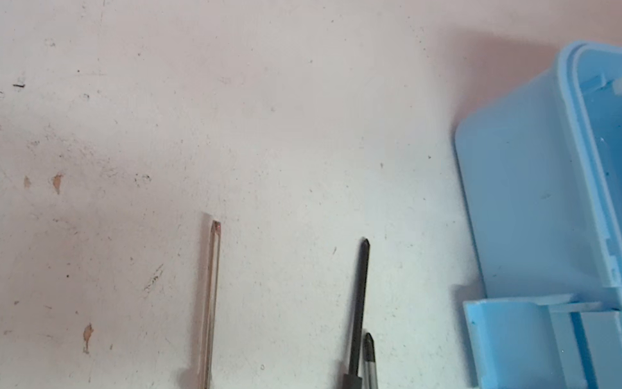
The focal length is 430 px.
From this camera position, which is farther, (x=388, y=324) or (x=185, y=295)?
(x=388, y=324)

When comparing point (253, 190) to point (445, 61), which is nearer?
point (253, 190)

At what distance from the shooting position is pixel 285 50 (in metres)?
0.251

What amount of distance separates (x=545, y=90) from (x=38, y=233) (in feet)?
0.800

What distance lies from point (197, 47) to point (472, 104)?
7.28 inches

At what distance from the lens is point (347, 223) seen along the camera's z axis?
0.796 feet

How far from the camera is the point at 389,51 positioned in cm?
29.0

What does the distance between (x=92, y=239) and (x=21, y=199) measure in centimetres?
3.4

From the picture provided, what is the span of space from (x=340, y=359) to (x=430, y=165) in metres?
0.123

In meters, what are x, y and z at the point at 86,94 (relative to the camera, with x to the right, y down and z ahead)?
(-0.105, -0.045, 0.185)

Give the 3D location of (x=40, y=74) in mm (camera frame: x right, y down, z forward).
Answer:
(-123, -52, 176)

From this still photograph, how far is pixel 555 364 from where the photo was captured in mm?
232

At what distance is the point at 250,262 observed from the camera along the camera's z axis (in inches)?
8.20

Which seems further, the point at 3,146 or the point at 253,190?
the point at 253,190

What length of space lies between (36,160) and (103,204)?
0.034 m

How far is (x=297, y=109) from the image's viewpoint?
0.803ft

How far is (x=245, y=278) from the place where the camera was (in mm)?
205

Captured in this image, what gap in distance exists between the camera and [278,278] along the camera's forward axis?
21.4 centimetres

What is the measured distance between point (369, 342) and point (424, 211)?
0.082 meters

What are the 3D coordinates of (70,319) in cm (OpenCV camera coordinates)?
(-9.9, 4.9, 15.9)

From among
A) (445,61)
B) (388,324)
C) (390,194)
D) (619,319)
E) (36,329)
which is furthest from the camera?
(445,61)

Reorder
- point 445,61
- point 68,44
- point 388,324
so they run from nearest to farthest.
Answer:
1. point 68,44
2. point 388,324
3. point 445,61

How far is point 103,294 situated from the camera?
0.553ft
